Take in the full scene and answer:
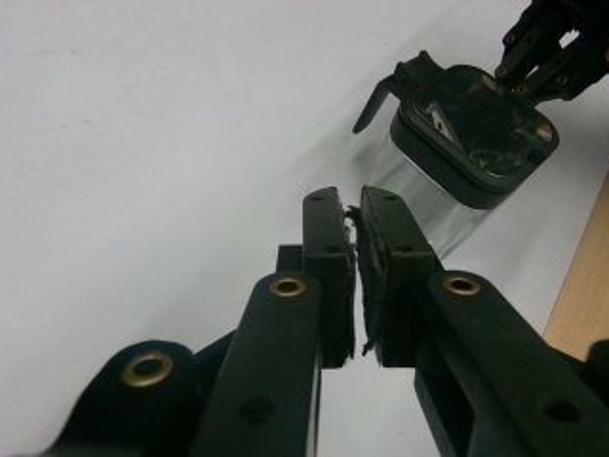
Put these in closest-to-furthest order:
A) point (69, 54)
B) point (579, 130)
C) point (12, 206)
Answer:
point (12, 206), point (69, 54), point (579, 130)

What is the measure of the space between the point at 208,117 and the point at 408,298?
0.253 metres

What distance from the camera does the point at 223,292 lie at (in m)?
0.237

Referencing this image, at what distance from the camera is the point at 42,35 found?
312 millimetres

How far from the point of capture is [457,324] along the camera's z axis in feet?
0.211

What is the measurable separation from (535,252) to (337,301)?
260mm

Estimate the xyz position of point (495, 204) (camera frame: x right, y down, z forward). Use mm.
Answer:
(100, -12, 211)

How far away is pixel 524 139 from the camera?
0.216m

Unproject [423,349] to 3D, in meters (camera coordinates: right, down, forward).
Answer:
(0.023, 0.024, 0.080)

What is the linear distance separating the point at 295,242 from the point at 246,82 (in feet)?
0.472

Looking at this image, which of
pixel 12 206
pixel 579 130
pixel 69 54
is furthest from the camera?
pixel 579 130

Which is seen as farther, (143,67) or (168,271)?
(143,67)

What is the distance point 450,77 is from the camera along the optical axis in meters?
0.231

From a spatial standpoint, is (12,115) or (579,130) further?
(579,130)

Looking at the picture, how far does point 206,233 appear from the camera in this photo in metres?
0.253

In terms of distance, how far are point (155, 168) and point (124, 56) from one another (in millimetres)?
110

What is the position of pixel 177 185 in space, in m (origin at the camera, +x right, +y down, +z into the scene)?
(-0.080, -0.027, 0.266)

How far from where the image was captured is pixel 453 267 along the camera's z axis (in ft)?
0.891

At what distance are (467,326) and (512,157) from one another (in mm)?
175

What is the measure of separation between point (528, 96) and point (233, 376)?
27.5 centimetres

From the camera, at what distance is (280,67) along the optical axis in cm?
33.9

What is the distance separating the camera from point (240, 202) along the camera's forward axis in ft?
0.880

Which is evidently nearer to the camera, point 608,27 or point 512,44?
point 608,27
